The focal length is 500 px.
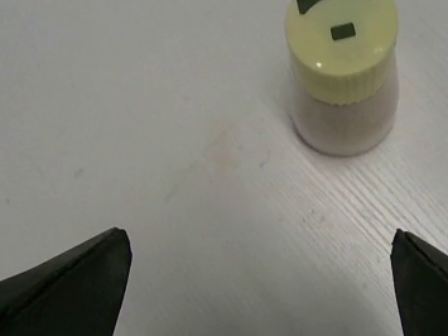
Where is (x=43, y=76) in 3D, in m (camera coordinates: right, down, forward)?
(-0.122, -0.062, 0.354)

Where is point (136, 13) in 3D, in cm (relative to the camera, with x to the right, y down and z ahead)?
(-5.8, -10.4, 34.7)

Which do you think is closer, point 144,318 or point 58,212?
point 144,318

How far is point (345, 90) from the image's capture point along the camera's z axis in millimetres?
206

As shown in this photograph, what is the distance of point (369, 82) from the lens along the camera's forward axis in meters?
0.203

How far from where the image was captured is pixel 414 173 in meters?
0.280

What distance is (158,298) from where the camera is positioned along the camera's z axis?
301 mm

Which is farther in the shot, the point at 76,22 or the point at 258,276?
the point at 76,22

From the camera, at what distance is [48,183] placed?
1.099ft

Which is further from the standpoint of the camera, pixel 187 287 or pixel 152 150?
pixel 152 150

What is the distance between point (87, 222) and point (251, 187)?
0.107 m

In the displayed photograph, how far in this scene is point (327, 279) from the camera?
10.99 inches

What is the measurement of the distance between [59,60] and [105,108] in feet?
0.167

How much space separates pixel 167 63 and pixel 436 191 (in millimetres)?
188

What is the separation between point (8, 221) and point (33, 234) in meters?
0.020

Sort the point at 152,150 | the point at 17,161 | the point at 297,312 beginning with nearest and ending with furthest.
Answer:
the point at 297,312, the point at 152,150, the point at 17,161

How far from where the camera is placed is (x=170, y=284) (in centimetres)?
30.1

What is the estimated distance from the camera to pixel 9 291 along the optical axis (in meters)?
0.100

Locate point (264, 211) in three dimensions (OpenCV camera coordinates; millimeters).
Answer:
(25, 26, 297)

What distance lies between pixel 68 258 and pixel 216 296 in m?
0.183

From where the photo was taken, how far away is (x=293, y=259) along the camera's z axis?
0.940 feet

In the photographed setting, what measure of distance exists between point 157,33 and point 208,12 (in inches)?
1.47

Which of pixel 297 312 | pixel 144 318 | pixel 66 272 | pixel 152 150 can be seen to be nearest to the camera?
pixel 66 272
